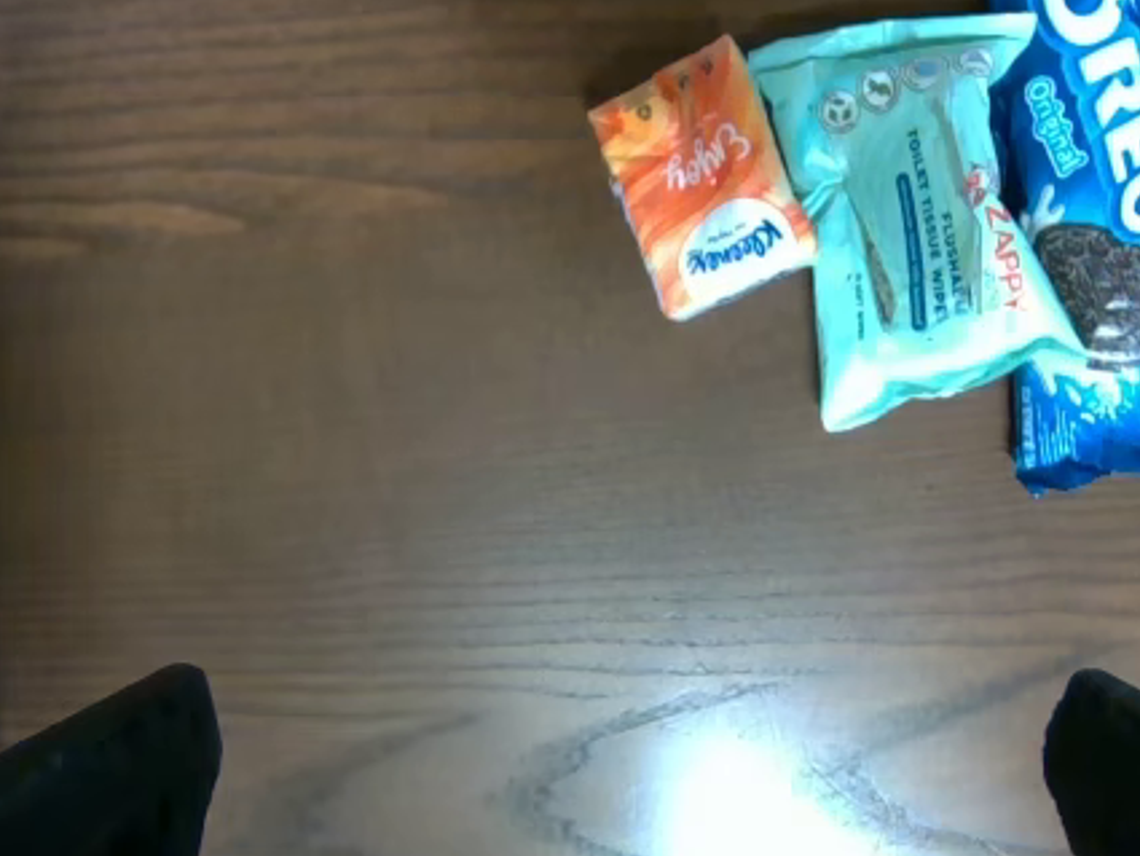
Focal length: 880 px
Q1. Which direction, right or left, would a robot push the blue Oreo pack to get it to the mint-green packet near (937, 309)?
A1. left

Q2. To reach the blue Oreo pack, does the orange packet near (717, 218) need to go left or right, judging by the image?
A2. right

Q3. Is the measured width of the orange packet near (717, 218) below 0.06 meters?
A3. yes

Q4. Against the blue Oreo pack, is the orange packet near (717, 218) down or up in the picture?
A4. up

